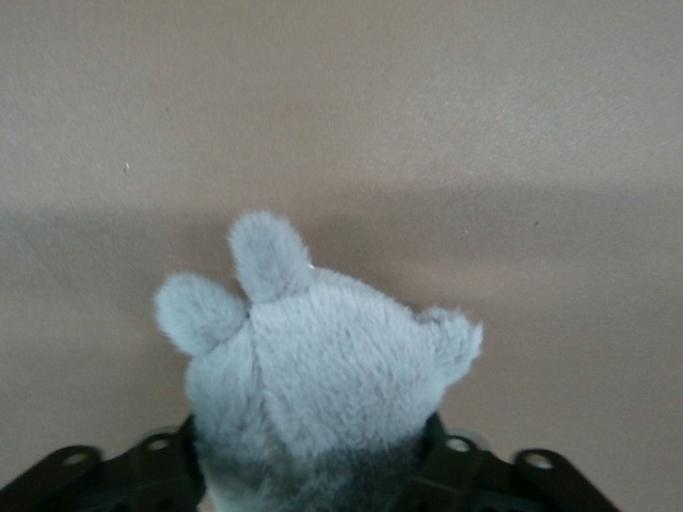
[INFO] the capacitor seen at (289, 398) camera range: Capacitor not found.
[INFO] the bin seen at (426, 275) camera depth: No bin in this image.
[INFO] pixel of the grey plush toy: (320, 364)
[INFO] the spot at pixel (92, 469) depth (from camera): 0.104 m.
